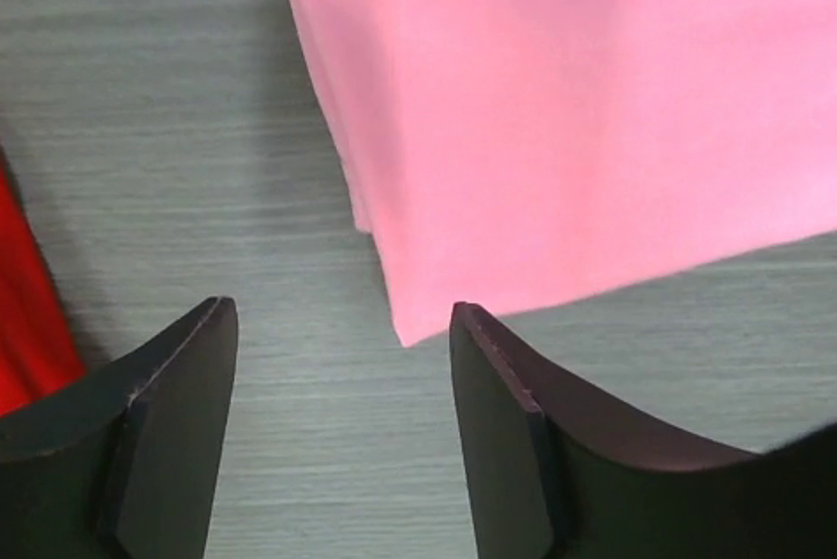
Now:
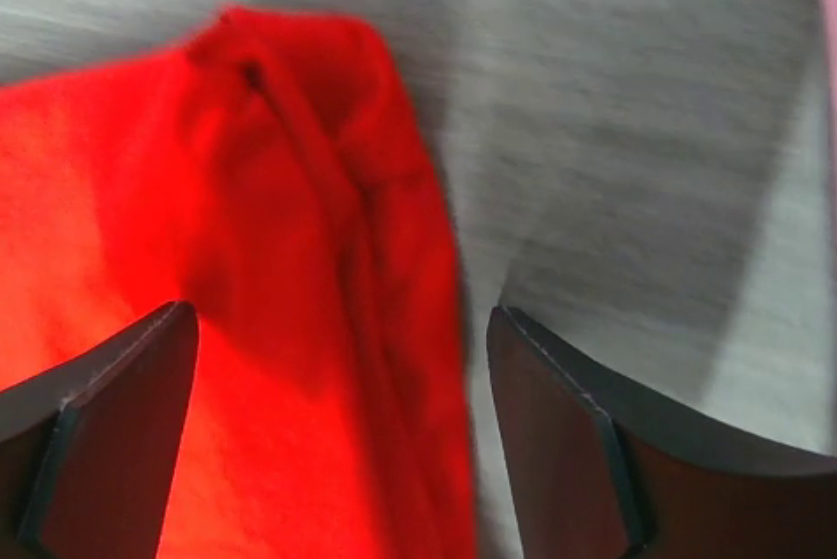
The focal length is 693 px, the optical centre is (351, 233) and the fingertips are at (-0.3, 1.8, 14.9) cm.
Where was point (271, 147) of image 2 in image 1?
out of view
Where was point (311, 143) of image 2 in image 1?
out of view
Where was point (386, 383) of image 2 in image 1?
out of view
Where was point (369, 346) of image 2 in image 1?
out of view
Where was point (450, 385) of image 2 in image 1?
[6, 210]
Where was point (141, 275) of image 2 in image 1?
out of view
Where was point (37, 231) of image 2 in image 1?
out of view
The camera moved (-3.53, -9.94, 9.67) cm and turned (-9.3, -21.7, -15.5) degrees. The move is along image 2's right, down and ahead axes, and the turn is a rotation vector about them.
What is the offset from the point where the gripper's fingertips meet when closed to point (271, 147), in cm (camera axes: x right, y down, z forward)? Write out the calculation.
Same point in image 1: out of view, so can't triangulate
Depth by eye: about 13.6 cm
Right of the camera = (x - centre x) * depth / focal length = (271 - 351) * 13.6 / 693 = -1.6 cm
Down from the camera = (y - centre y) * depth / focal length = (147 - 233) * 13.6 / 693 = -1.7 cm
From the fingertips = (right, down, depth) - fingertips = (-1.6, -1.7, 13.6) - (-0.3, 1.8, 14.9) = (-1.3, -3.5, -1.3) cm
Between the fingers? no
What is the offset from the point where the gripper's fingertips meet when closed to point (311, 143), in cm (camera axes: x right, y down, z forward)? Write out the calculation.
Same point in image 1: out of view, so can't triangulate
Depth by eye: about 13.7 cm
Right of the camera = (x - centre x) * depth / focal length = (311 - 351) * 13.7 / 693 = -0.8 cm
Down from the camera = (y - centre y) * depth / focal length = (143 - 233) * 13.7 / 693 = -1.8 cm
From the fingertips = (right, down, depth) - fingertips = (-0.8, -1.8, 13.7) - (-0.3, 1.8, 14.9) = (-0.5, -3.6, -1.2) cm
Between the fingers? no
